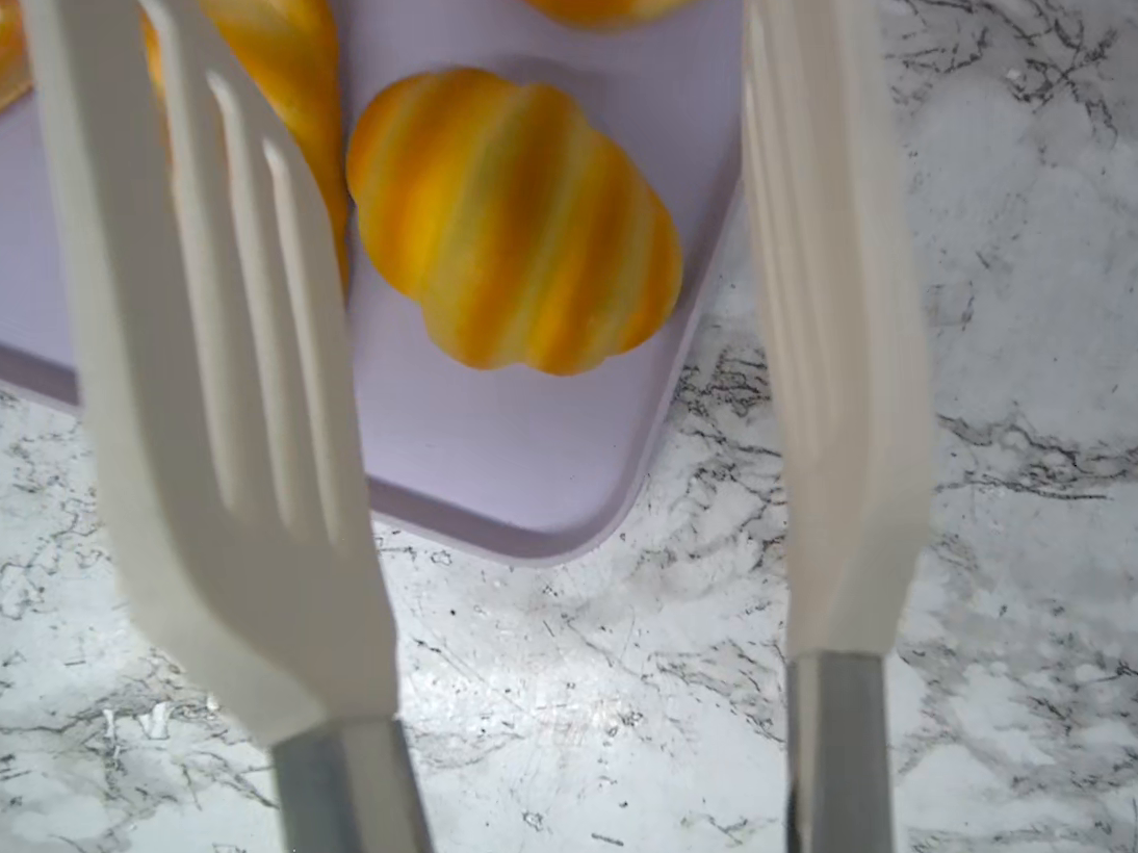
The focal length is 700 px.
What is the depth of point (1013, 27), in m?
0.22
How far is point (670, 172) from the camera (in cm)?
21.0
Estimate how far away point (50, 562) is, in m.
0.21
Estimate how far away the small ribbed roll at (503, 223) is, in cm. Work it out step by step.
True size ≈ 6.3 cm
Edges: (412, 298), (610, 138)
Apparent size = √((610 - 412)² + (298 - 138)²) = 255 px
Distance from the camera = focal length × true size / apparent size = 700 × 6.3 / 255 = 17.3 cm
